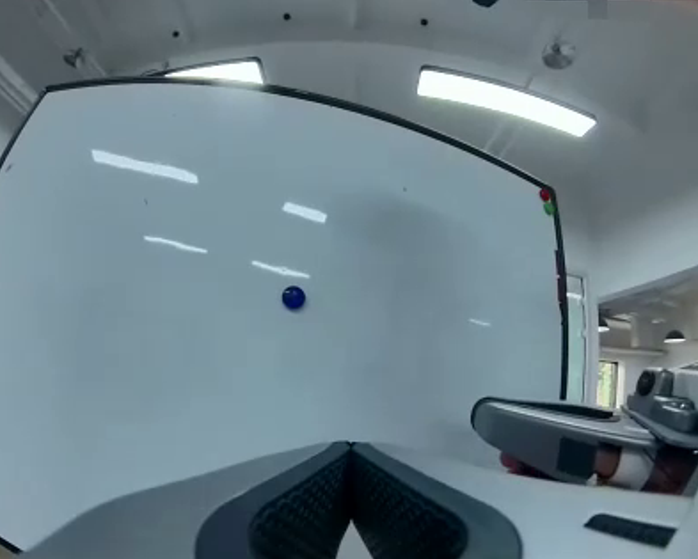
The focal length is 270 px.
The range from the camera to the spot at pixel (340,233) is 15 inches.
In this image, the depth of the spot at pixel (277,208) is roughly 15 inches.
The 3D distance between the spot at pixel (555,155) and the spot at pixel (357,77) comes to 79 inches.
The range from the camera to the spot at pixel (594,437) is 3 inches.
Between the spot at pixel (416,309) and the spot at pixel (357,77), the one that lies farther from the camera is the spot at pixel (357,77).
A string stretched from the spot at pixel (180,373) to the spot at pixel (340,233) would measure 11 inches.
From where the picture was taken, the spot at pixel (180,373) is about 11 inches away.
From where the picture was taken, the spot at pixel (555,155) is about 85 inches away.
